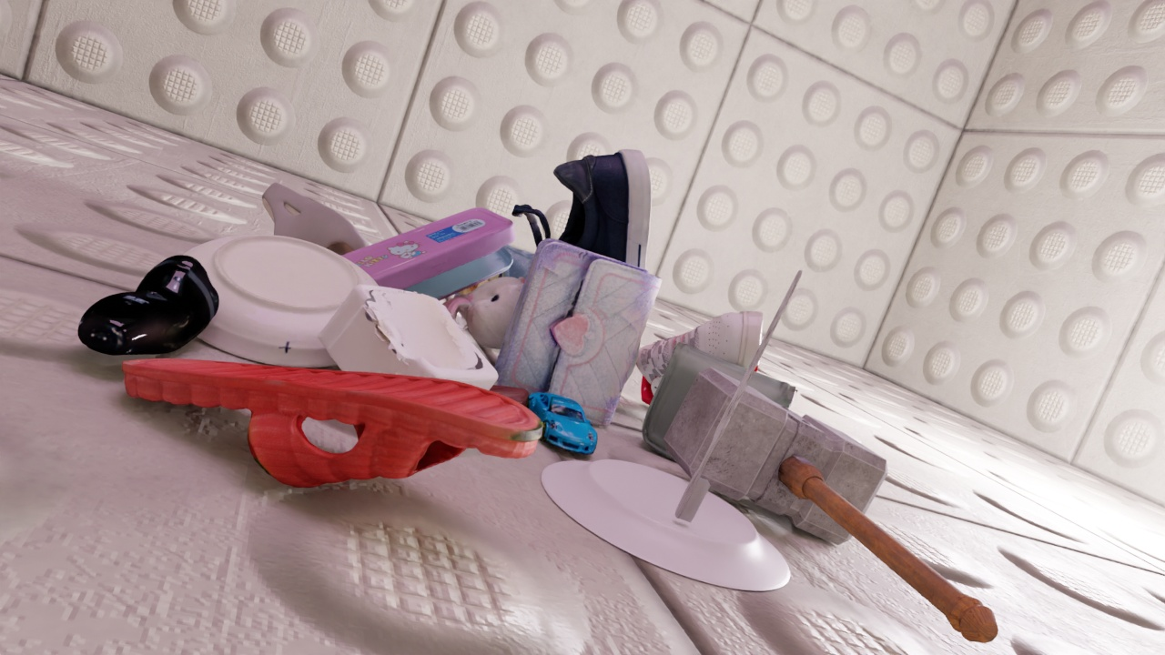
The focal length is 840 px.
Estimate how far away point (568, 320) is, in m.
0.77
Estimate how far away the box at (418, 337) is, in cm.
62.2
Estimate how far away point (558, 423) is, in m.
0.70
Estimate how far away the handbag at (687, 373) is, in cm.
80.2
